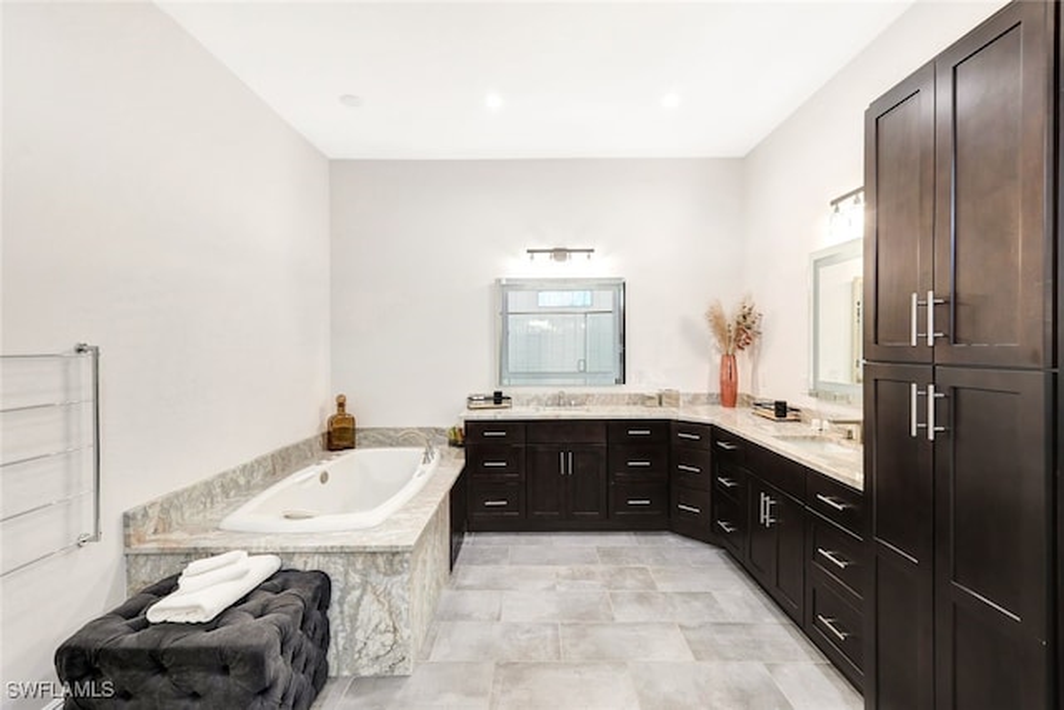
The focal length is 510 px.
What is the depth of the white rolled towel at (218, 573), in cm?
183.3
